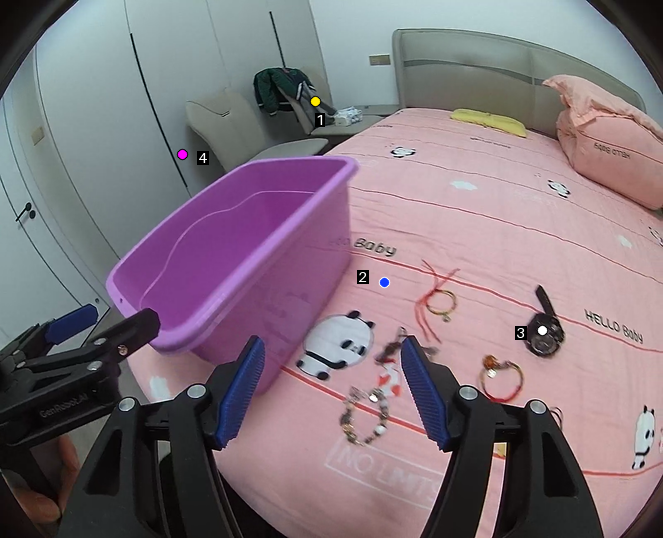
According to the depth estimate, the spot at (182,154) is 39.5 inches from the camera.
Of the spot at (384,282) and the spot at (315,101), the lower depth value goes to the spot at (384,282).
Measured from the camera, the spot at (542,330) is 10.2 inches away.
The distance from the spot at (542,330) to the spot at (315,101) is 60.3 inches.
